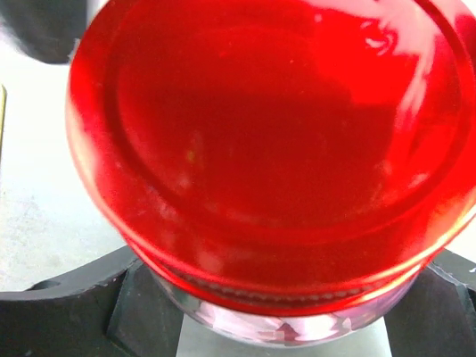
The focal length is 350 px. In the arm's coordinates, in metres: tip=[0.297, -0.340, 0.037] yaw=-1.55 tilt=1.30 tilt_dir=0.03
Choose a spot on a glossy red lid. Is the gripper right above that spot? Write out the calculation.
Glossy red lid: at (289, 126)
Where the gripper would land: (283, 220)
Gap right in the image: about 0.008 m
Gap up in the image: about -0.018 m, after correcting for the viewing angle (in raw pixels, the point is above the landing spot)
Image right, in the arm's axes = (cos(yaw), sin(yaw)) = (cos(-1.55), sin(-1.55)) = (0.021, -1.000)
Image up, in the arm's axes = (-sin(yaw), cos(yaw)) = (1.000, 0.021)
Move = gap right * image right + gap up * image up = 0.008 * (0.021, -1.000) + (-0.018) * (1.000, 0.021) = (-0.018, -0.008) m
Target = tip + move = (0.297, -0.340) + (-0.018, -0.008) = (0.279, -0.348) m
Length of the move = sqrt((-0.018)^2 + (-0.008)^2) = 0.01970 m
Lined up (within 0.02 m)? 0.01970 < 0.02, so yes
